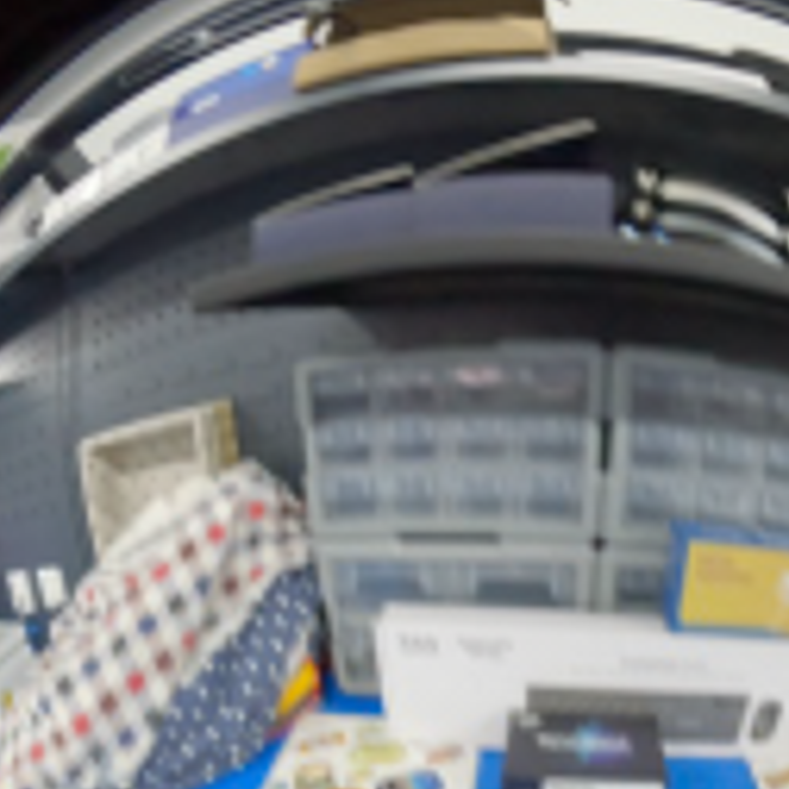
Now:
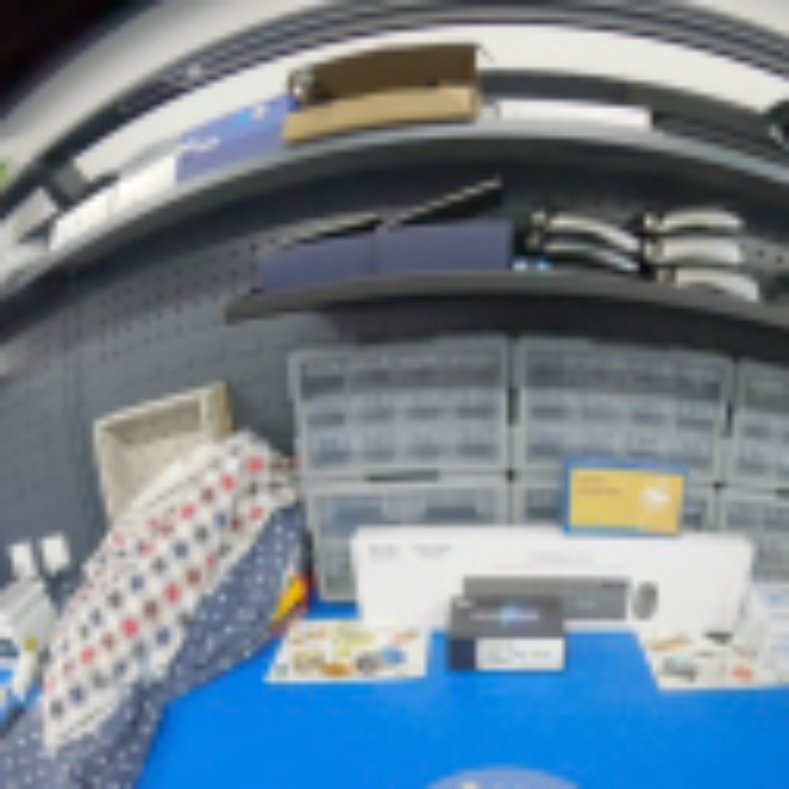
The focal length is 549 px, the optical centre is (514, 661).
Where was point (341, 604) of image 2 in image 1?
[365, 698]
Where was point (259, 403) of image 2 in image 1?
[271, 428]
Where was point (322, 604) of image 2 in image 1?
[341, 695]
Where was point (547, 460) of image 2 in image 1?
[650, 525]
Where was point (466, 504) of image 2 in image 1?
[535, 579]
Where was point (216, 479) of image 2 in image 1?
[201, 527]
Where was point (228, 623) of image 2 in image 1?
[211, 723]
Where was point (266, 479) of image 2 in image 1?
[271, 528]
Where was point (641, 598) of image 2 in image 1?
[761, 717]
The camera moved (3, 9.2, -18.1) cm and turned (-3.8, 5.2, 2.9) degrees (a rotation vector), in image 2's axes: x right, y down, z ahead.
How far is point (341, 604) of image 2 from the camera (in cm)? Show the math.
Match in image 1: (365, 698)
Lens distortion: small
With the camera's turn undone = (365, 698) rotated by (3.8, -5.2, -2.9) degrees = (312, 671)
Parallax in y = 671 − 604 = 67 px
Pixels from centre = 671 − 661 = 10 px
Depth = (focal length × move down − pixels from centre × move ahead) ÷ parallax = (549 × 9.2 − 10 × (-18.1)) ÷ 67 = (5050.8 − (-181)) ÷ 67 = 5231.8 ÷ 67 = 78.1 cm
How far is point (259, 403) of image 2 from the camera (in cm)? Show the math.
Match in image 1: (271, 428)
Lens distortion: too large to triangulate
Depth ≈ 73.3 cm
